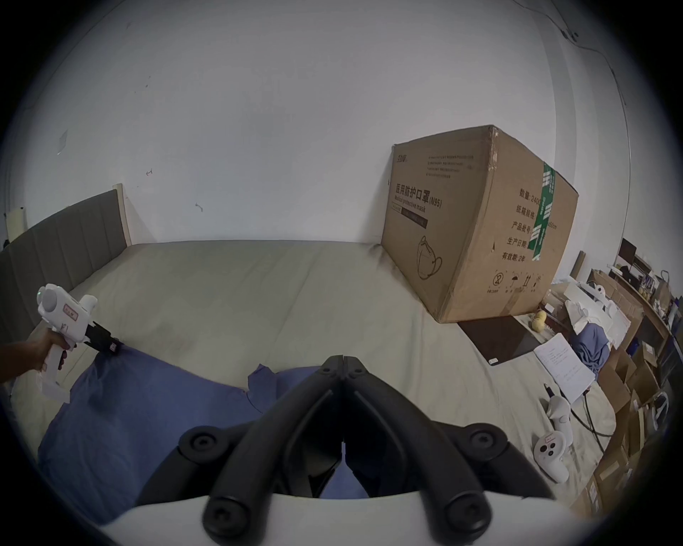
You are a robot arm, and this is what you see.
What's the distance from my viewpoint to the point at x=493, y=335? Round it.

0.44 meters.

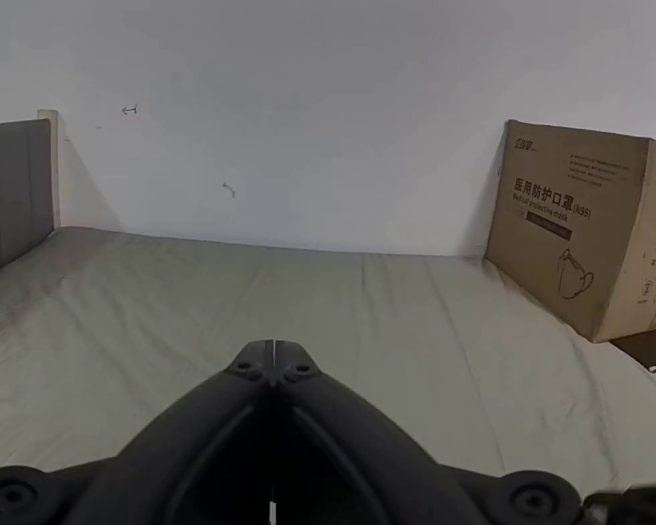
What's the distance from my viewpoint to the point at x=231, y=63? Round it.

0.98 meters.

